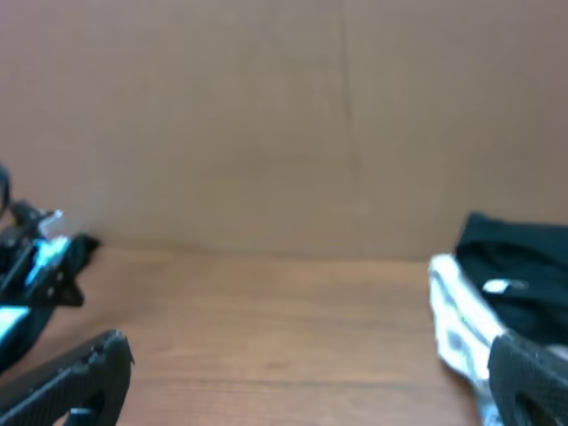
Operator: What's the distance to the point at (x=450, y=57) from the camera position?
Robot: approx. 477 millimetres
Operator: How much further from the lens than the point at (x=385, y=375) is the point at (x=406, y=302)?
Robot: approx. 107 millimetres
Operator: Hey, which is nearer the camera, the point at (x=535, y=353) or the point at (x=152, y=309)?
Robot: the point at (x=535, y=353)
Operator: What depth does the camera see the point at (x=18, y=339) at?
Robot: approx. 641 millimetres
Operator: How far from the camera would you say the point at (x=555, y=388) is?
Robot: approx. 67 millimetres
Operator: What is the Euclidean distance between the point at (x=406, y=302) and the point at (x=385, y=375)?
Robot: approx. 140 millimetres
